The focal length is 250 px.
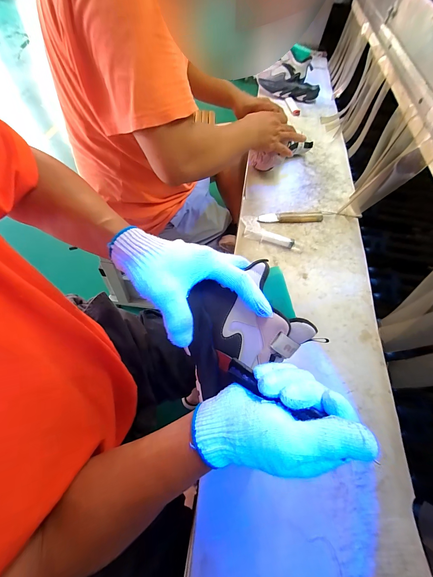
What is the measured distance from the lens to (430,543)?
32.0 centimetres

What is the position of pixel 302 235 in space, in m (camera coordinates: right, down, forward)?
(0.202, -0.126, 0.596)

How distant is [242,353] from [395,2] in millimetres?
1025

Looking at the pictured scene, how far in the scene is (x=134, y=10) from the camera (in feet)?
1.078

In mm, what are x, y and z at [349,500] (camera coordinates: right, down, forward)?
(181, 289, 345)

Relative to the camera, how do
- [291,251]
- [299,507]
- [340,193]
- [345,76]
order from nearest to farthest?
[299,507]
[291,251]
[340,193]
[345,76]

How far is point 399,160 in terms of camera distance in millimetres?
519

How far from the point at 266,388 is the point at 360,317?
34.9cm

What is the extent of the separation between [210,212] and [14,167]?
0.557m

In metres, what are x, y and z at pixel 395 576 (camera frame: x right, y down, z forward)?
(0.218, 0.351, 0.308)

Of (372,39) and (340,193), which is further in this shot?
(372,39)

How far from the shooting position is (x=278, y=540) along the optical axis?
0.316 m

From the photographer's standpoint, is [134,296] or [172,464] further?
[134,296]

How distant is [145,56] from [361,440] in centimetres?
51.4

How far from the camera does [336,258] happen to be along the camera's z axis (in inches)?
22.45

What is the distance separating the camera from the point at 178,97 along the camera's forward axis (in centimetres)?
39.6

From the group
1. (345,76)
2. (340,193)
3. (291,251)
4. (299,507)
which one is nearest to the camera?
(299,507)

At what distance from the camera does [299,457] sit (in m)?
0.200

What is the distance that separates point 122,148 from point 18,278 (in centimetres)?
40.7

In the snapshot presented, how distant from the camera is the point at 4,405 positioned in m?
0.204

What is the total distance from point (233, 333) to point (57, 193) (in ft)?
0.872

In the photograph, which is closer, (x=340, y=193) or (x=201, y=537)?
(x=201, y=537)

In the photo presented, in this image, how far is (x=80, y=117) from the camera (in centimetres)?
50.5
